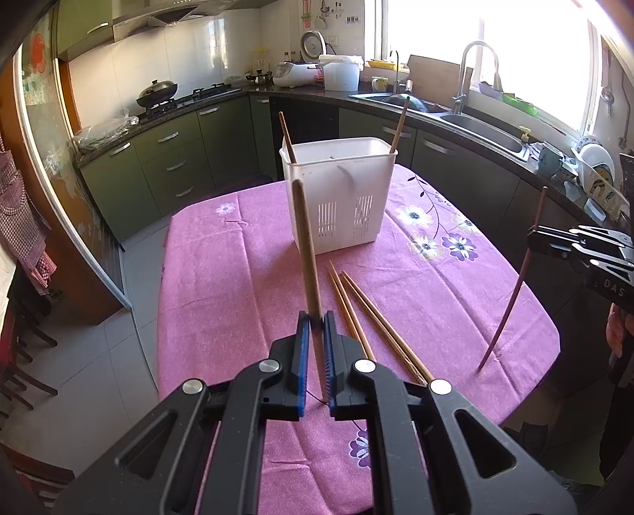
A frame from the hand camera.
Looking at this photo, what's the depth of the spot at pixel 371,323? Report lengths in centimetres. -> 29.2 cm from the camera.
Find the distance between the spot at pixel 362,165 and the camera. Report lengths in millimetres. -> About 272 mm from the camera.
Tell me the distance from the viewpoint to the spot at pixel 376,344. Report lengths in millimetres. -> 273 mm.
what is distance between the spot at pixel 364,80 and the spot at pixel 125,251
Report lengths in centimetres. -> 202.0 cm or so.
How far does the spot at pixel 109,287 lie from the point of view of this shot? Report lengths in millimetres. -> That's 934 mm.
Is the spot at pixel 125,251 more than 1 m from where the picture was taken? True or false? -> True.
